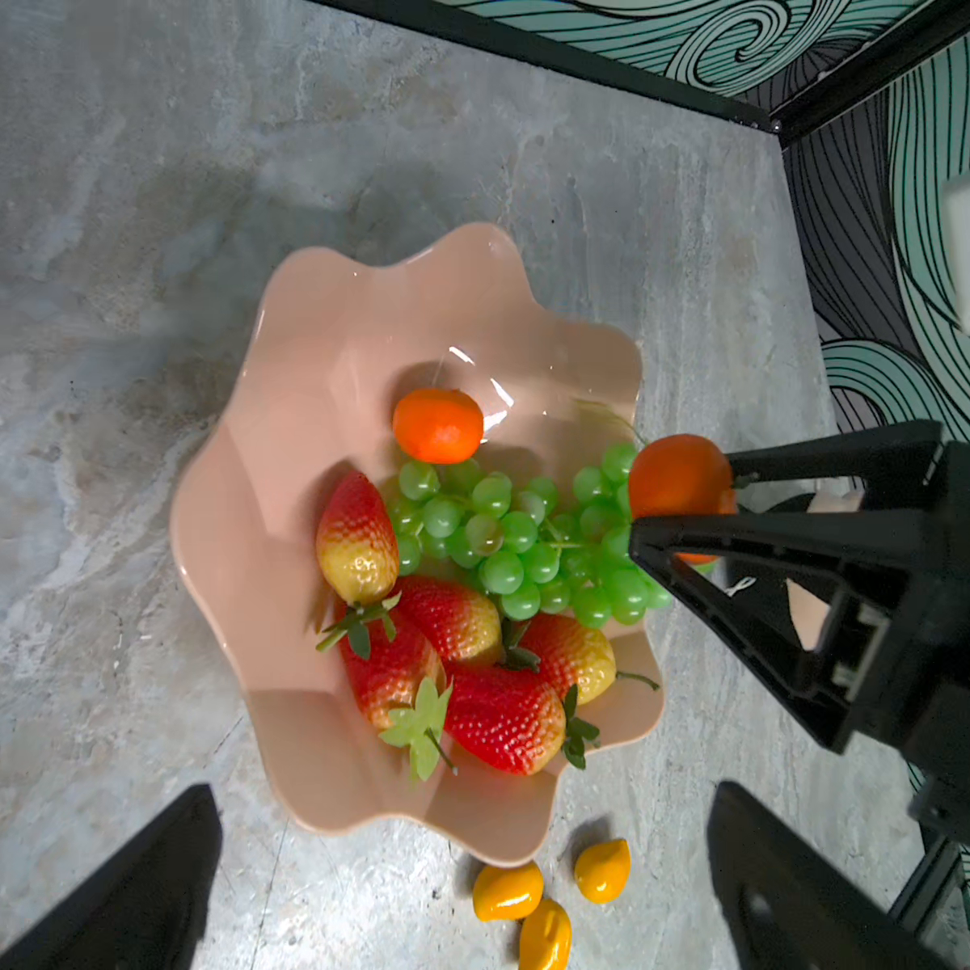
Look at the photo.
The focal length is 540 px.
Tracing a straight line with your finger from the grapes at (516, 537) toward the tangerine at (673, 470), do you move right or left?
Options: left | right
right
If someone named the wrong side of the grapes at (516, 537) for the tangerine at (673, 470) from the camera's view, which side would the error say: left or right?
Options: left | right
left
If the goal is to get the bowl at (339, 335) nearer the photo's vertical midline, should I tap its right or left side?
Options: right | left
left
